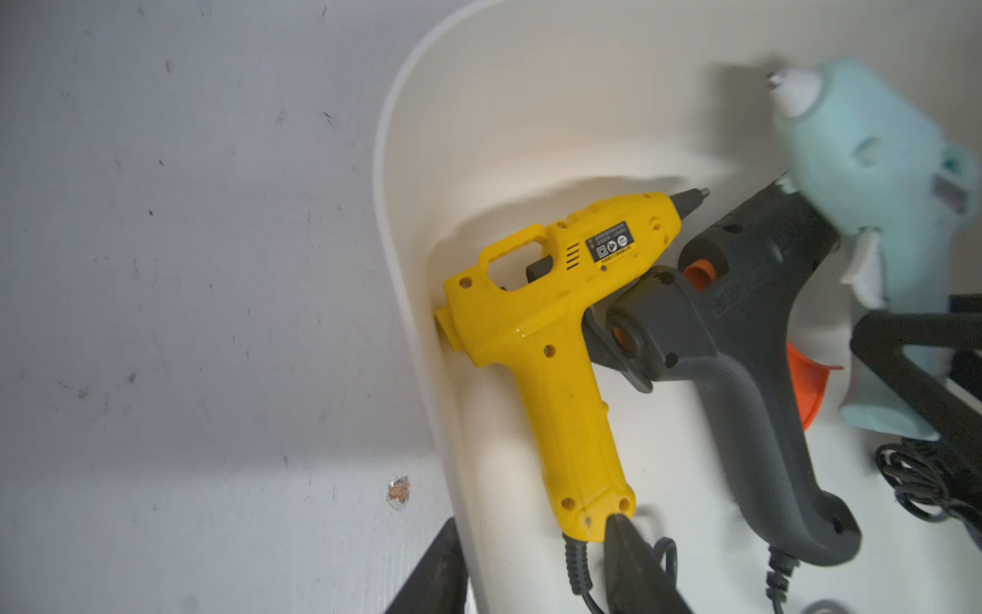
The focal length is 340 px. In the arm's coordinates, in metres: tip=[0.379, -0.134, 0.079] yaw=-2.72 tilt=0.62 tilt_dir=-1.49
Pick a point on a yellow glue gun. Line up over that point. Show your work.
Yellow glue gun: at (542, 340)
Where the gripper would land: (475, 458)
Offset right in the image ~ 0.018 m
Offset up in the image ~ 0.045 m
Image right, in the arm's axes = (cos(yaw), sin(yaw)) = (cos(-2.72), sin(-2.72)) = (-0.912, -0.409)
Image up, in the arm's axes = (-sin(yaw), cos(yaw)) = (0.409, -0.912)
Move = offset right * image right + offset up * image up = 0.018 * (-0.912, -0.409) + 0.045 * (0.409, -0.912) = (0.002, -0.048) m
New position = tip + move = (0.379, -0.134) + (0.002, -0.048) = (0.381, -0.182) m
Distance to move = sqrt(0.002**2 + (-0.048)**2) = 0.048 m
Lined up already (within 0.02 m)? 0.048 >= 0.02, so no
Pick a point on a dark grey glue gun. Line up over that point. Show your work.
Dark grey glue gun: at (743, 346)
Where the gripper would land: (475, 458)
Offset right in the image ~ 0.098 m
Offset up in the image ~ 0.043 m
Image right, in the arm's axes = (cos(yaw), sin(yaw)) = (cos(-2.72), sin(-2.72)) = (-0.912, -0.409)
Image up, in the arm's axes = (-sin(yaw), cos(yaw)) = (0.409, -0.912)
Move = offset right * image right + offset up * image up = 0.098 * (-0.912, -0.409) + 0.043 * (0.409, -0.912) = (-0.072, -0.079) m
New position = tip + move = (0.379, -0.134) + (-0.072, -0.079) = (0.307, -0.213) m
Distance to move = sqrt((-0.072)**2 + (-0.079)**2) = 0.107 m
Lined up already (within 0.02 m)? 0.107 >= 0.02, so no
